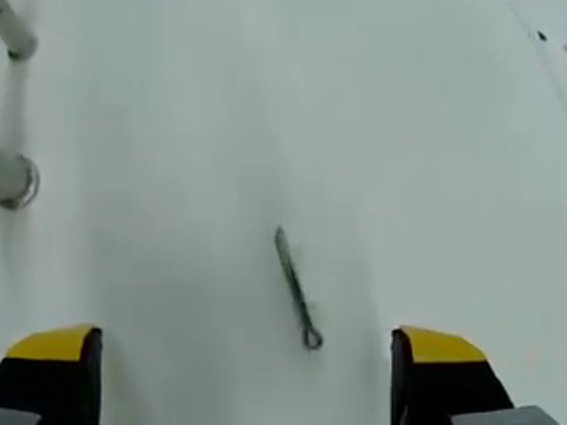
From where the picture was taken, the table at pixel (320, 6) is about 7 in away.
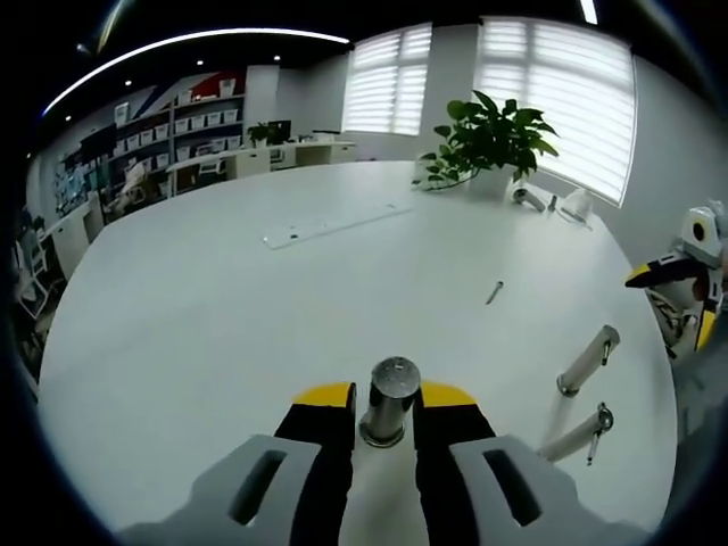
From where the picture was taken, the point at (298, 173) is about 29 in away.
